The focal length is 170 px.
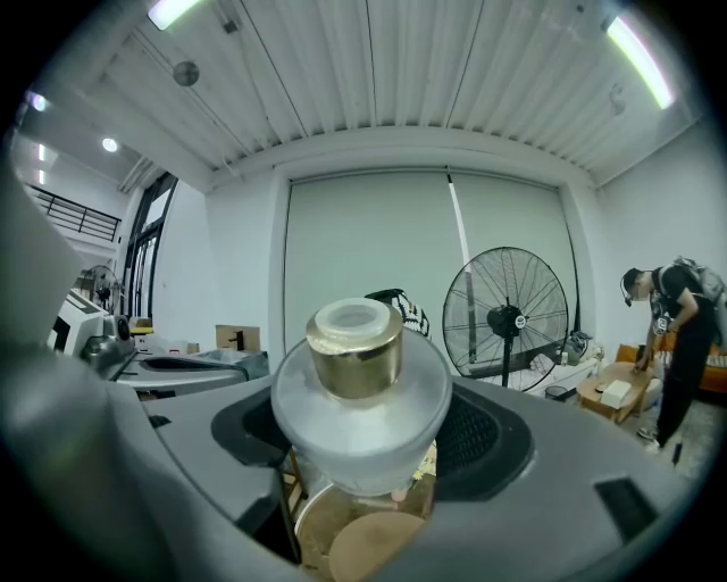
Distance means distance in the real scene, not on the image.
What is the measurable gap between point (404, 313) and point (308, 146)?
1839 mm

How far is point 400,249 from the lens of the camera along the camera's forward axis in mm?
1482

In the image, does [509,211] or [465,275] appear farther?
[509,211]

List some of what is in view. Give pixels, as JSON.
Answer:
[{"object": "small container", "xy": [362, 398]}]

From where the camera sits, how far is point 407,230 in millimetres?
1491

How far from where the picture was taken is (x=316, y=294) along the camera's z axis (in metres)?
1.53

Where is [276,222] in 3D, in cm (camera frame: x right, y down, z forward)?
(-84.2, -67.5, 150.1)

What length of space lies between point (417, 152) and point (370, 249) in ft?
3.52

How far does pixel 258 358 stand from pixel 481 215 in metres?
2.38

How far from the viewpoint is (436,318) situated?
139.8 cm

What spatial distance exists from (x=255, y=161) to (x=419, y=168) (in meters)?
1.80

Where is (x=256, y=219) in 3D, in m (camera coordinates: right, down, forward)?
(-1.070, -0.717, 1.485)

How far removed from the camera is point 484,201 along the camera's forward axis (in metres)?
1.44

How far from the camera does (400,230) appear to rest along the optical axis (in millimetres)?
1497

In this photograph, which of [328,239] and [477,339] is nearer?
[477,339]

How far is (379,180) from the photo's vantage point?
1.57m

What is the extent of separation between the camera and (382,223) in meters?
1.52
